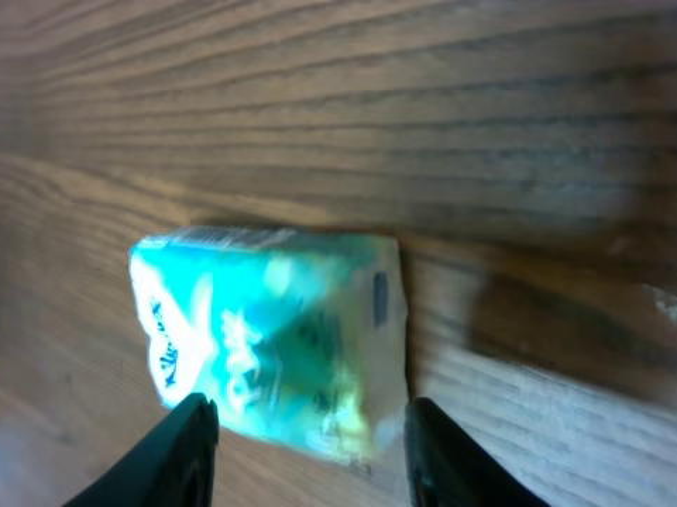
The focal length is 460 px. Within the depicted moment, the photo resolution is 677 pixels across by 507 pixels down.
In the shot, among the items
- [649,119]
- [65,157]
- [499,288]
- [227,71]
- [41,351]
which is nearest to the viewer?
[649,119]

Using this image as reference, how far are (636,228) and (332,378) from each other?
6.5 centimetres

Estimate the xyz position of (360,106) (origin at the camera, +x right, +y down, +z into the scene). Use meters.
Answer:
(0.005, -0.034, 0.106)

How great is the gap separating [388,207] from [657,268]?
0.177 feet

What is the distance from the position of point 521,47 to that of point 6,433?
398 mm

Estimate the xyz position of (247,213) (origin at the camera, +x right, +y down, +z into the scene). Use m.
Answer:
(-0.027, -0.012, 0.134)

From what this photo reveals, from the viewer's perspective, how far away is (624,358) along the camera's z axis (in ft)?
0.299

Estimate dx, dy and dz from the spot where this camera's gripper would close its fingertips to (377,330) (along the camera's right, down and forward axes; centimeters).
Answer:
(1.2, -1.7, 0.9)

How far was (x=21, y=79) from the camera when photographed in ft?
0.587

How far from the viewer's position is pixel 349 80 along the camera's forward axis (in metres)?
0.105

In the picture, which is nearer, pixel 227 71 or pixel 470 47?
pixel 470 47

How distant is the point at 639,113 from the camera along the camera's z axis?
0.079 metres

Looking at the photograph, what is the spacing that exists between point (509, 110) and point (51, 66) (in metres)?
0.166

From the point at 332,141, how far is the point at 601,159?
5.8 cm

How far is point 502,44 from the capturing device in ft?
0.286

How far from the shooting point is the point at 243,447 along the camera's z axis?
0.549 ft

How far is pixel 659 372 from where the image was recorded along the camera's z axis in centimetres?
8.9

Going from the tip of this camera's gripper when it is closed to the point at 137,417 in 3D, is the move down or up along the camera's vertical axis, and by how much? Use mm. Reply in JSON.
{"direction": "down", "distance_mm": 41}

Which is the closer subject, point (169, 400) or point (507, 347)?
point (507, 347)

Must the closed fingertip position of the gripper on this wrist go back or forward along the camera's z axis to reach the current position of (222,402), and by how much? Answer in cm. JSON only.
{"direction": "forward", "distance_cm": 1.9}

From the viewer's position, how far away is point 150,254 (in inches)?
4.82

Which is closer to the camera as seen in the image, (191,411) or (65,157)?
(191,411)

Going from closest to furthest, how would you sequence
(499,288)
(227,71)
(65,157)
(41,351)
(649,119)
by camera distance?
1. (649,119)
2. (499,288)
3. (227,71)
4. (65,157)
5. (41,351)

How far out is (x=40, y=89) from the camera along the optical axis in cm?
17.4

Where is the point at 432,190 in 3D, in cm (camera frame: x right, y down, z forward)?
(2.1, -1.4, 10.2)

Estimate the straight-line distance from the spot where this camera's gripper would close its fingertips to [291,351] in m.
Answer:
0.016

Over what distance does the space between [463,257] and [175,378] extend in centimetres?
8.3
